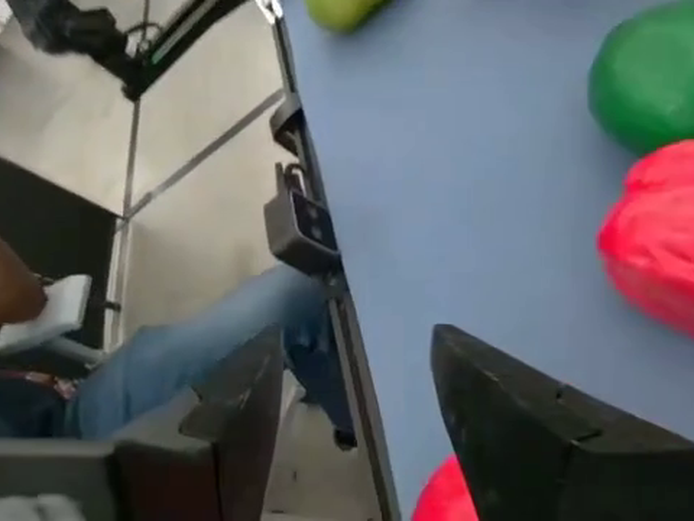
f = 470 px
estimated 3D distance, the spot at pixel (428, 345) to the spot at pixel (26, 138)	4.97 m.
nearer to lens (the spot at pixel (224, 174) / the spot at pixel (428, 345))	The spot at pixel (428, 345).
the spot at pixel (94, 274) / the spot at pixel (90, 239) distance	0.19 m.
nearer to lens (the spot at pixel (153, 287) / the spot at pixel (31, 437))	The spot at pixel (31, 437).
